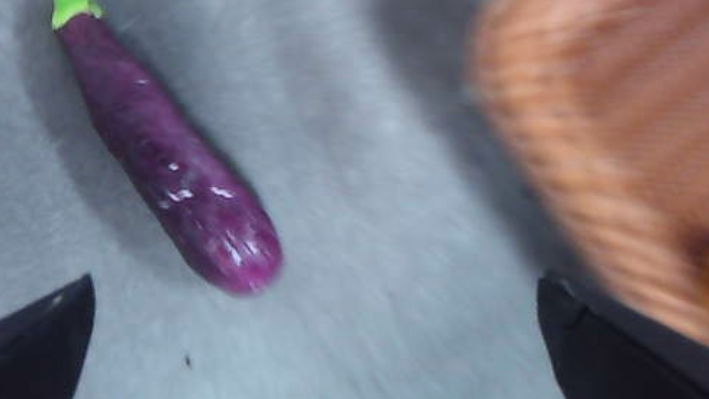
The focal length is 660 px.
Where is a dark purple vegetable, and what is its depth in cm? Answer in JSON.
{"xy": [215, 219], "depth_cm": 27.7}
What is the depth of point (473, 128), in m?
0.355
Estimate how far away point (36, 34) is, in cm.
32.0
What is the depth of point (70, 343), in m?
0.118
